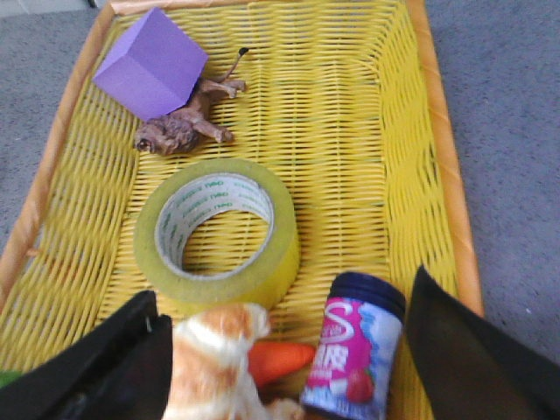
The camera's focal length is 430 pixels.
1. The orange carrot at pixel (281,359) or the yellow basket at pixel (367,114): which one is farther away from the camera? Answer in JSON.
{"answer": "yellow basket"}
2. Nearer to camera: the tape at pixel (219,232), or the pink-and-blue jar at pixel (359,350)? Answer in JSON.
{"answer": "pink-and-blue jar"}
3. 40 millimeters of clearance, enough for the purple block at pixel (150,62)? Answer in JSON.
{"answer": false}
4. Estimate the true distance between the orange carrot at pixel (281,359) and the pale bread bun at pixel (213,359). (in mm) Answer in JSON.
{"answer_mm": 65}
